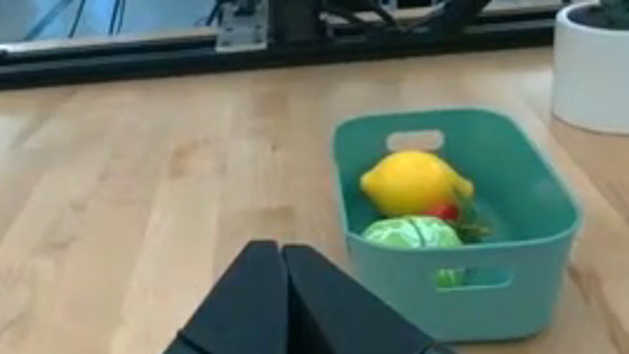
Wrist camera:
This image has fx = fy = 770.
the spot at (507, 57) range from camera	730 millimetres.
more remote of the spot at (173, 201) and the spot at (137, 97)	The spot at (137, 97).
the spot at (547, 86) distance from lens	662 millimetres.
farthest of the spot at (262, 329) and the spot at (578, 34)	The spot at (578, 34).
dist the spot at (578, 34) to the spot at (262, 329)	529 millimetres.
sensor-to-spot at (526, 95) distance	642 millimetres.
